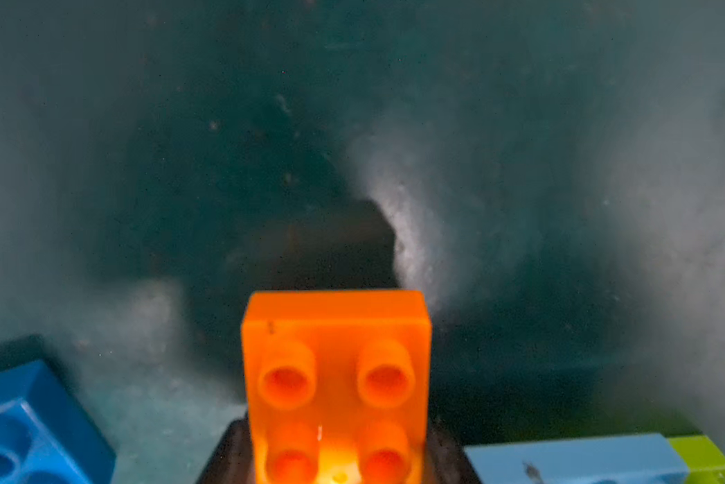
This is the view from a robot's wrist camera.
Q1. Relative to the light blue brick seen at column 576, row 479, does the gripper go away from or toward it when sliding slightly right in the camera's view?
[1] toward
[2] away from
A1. 1

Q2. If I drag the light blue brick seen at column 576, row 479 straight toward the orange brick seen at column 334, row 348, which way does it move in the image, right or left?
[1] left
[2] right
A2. 1

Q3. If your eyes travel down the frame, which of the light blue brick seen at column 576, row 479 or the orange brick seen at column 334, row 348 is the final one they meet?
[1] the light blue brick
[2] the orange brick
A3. 1

